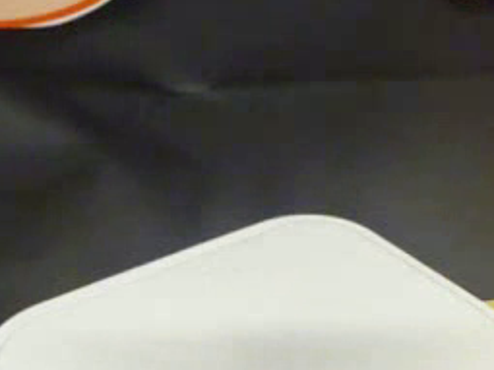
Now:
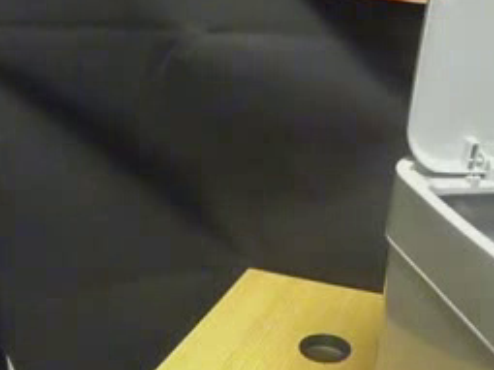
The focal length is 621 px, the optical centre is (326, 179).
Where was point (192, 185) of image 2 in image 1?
out of view
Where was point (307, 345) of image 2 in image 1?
out of view
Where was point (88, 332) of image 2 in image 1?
out of view
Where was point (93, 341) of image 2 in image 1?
out of view
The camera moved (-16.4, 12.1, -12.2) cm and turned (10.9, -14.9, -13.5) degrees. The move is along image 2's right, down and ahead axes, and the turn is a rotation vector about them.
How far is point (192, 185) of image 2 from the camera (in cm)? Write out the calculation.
Match in image 1: out of view, so can't triangulate
Depth ~ 75.1 cm
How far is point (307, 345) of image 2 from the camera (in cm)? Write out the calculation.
Match in image 1: out of view, so can't triangulate
Depth ~ 69.1 cm
